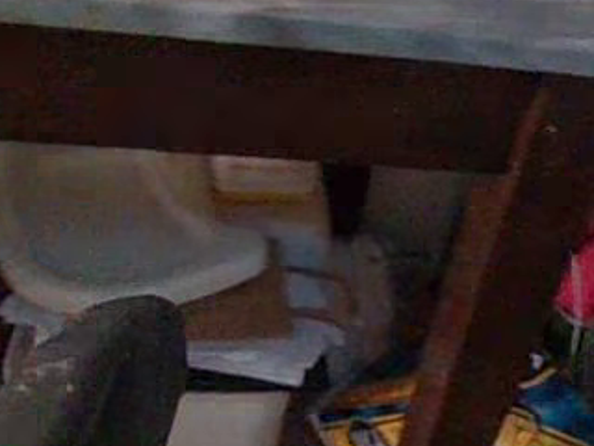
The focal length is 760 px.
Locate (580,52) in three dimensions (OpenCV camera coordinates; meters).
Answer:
(0.145, -0.087, 0.390)

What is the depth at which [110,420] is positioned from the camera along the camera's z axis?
0.073 m

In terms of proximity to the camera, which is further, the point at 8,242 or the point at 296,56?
the point at 8,242

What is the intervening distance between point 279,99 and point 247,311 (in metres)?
0.474

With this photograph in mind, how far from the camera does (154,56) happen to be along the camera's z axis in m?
0.371

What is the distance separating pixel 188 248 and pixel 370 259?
253mm

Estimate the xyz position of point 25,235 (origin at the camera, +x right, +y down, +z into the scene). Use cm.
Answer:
(-29.6, 1.5, 84.8)

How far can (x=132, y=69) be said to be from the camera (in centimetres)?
37.4

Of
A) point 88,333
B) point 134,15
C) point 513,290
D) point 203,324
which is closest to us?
point 88,333

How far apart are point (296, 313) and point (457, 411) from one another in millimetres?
318

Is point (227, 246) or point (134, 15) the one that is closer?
point (134, 15)

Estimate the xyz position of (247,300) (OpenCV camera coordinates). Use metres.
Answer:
(-0.054, 0.088, 0.851)

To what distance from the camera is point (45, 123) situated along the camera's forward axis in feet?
1.282

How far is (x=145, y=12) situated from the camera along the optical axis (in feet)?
1.166

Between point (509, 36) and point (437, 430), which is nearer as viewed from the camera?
point (509, 36)

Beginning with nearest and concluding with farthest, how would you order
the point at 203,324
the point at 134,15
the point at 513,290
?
the point at 134,15, the point at 513,290, the point at 203,324

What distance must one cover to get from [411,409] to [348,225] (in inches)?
18.54

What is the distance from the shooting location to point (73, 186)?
0.921 m

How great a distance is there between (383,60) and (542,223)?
0.507ft

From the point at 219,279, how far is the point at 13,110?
477mm

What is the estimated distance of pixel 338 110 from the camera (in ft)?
1.317

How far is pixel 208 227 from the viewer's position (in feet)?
2.918

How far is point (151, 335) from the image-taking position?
89 mm
